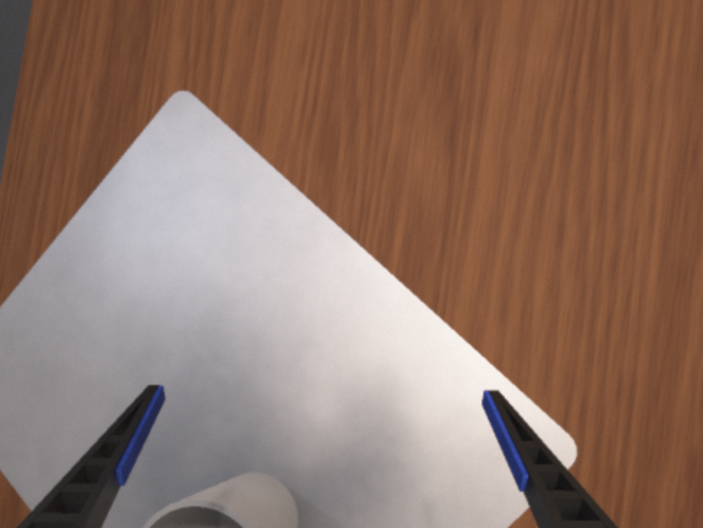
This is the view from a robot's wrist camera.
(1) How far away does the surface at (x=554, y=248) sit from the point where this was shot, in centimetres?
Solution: approximately 28 centimetres
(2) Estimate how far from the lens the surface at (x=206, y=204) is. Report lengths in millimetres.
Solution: approximately 324 millimetres
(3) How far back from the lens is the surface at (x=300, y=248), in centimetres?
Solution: approximately 31 centimetres
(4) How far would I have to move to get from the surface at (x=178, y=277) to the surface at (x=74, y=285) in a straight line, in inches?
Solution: approximately 3 inches
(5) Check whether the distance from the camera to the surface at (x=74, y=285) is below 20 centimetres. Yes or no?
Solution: no
